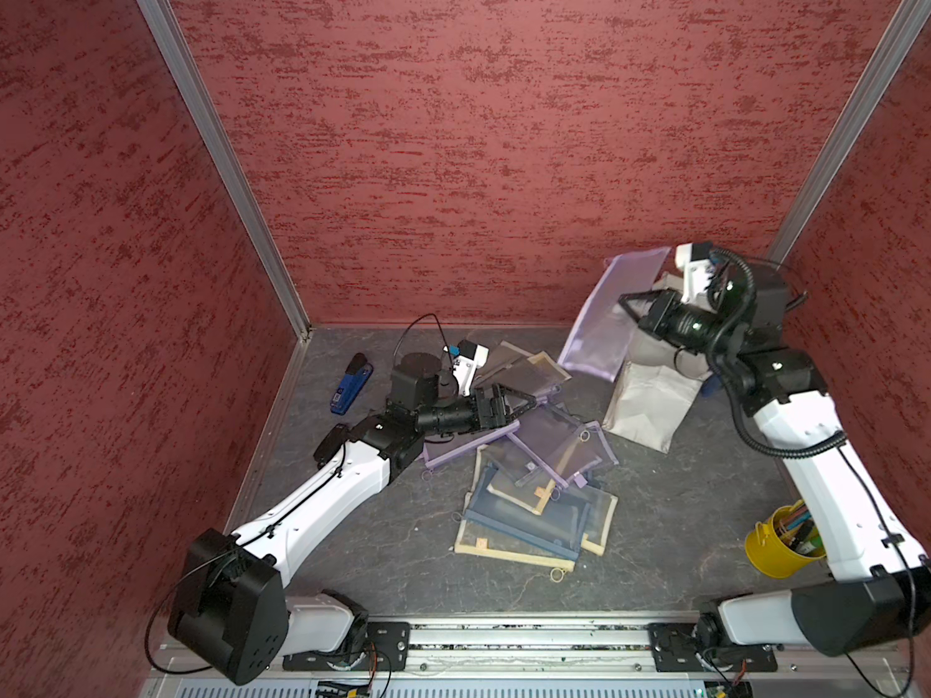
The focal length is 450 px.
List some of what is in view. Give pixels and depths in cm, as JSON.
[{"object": "blue black stapler", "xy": [358, 368], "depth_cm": 108.1}]
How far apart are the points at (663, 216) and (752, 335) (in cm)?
56.9
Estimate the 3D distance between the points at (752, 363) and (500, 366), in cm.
65.3
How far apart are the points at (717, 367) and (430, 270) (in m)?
0.766
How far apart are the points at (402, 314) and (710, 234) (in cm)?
79.2
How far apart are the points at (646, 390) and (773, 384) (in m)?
0.429
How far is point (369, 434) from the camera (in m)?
0.588
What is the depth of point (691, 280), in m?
0.619
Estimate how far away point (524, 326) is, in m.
1.284
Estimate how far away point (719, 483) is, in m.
0.951
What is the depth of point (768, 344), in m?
0.534
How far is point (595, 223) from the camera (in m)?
1.012
